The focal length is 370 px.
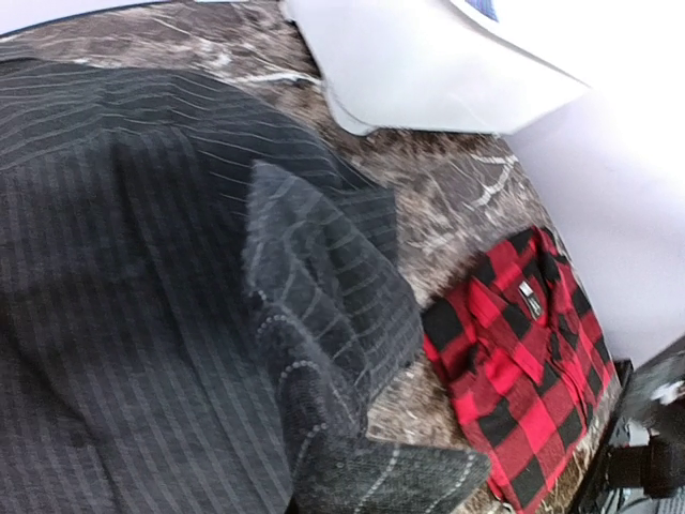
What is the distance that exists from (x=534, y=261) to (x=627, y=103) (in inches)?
11.97

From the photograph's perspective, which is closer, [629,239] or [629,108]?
[629,108]

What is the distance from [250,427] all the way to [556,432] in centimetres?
27.8

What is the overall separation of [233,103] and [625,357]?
0.701 metres

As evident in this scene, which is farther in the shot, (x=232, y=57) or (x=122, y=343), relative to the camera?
(x=232, y=57)

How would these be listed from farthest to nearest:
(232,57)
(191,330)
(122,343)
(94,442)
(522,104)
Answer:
(522,104), (232,57), (191,330), (122,343), (94,442)

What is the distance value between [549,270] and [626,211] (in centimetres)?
24.1

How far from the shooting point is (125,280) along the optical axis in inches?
7.77

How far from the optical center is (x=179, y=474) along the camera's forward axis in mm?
171

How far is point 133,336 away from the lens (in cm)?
19.0

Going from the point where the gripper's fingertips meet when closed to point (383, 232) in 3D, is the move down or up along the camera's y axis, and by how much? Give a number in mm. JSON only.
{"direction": "up", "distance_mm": 73}

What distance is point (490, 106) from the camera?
1.097 feet

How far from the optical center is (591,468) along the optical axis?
1.121 feet

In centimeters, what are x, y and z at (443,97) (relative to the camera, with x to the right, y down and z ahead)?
(9.6, -14.0, 29.0)

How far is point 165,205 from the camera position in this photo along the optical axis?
8.61 inches

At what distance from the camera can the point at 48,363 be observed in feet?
0.524

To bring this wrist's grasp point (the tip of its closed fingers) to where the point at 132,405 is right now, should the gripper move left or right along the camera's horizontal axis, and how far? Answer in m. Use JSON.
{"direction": "left", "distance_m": 0.117}

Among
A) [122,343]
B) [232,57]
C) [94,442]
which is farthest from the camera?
[232,57]

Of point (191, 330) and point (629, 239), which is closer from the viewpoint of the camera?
point (191, 330)

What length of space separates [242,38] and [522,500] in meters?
0.508

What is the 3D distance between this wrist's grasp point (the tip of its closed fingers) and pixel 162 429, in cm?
13.8

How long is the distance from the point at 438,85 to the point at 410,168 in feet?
0.333

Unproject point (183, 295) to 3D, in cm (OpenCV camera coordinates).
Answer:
(-9.2, 2.2, 21.2)

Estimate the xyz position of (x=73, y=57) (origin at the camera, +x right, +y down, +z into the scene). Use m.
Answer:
(-0.221, -0.171, 0.225)

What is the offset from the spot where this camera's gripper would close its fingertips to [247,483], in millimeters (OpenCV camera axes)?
(-54, 80, 95)

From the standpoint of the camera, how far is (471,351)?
0.914ft

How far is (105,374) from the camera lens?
6.89 inches
